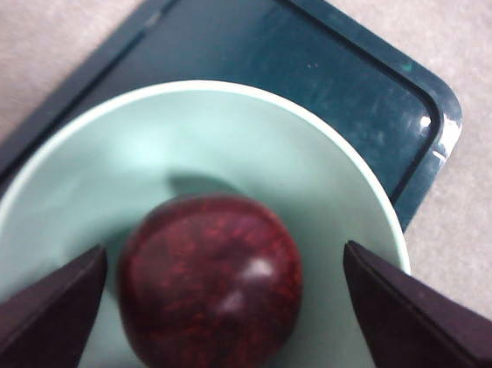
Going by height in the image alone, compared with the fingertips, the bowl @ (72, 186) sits higher.
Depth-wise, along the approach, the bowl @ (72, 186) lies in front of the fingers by 1.6 cm.
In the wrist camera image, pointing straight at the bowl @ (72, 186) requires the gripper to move up.
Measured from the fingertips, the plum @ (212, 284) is 2.0 cm away.
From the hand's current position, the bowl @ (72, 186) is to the left.
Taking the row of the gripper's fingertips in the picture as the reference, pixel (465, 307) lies below it.
